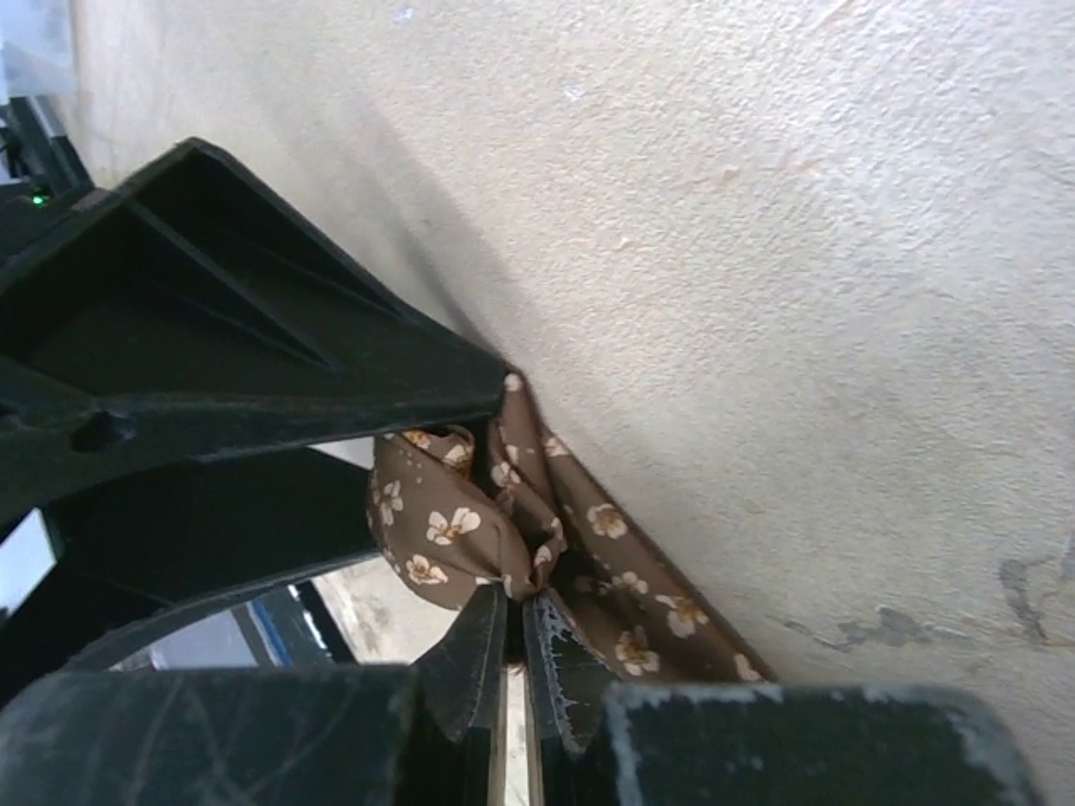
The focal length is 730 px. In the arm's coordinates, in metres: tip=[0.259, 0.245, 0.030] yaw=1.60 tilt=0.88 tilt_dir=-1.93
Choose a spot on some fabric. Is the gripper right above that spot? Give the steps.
Fabric: at (492, 512)
Going straight down, the gripper lands at: (570, 561)
Error right in the image: about -0.008 m
Error up in the image: about 0.014 m
Image right, in the arm's axes = (cos(yaw), sin(yaw)) = (cos(1.60), sin(1.60)) = (-0.029, 1.000)
Image up, in the arm's axes = (-sin(yaw), cos(yaw)) = (-1.000, -0.029)
Move = error right * image right + error up * image up = -0.008 * (-0.029, 1.000) + 0.014 * (-1.000, -0.029) = (-0.014, -0.008) m
Goal = tip + move = (0.259, 0.245) + (-0.014, -0.008) = (0.245, 0.237) m
Length of the move = sqrt((-0.014)^2 + (-0.008)^2) = 0.016 m
Lined up (within 0.02 m)? 0.016 < 0.02, so yes
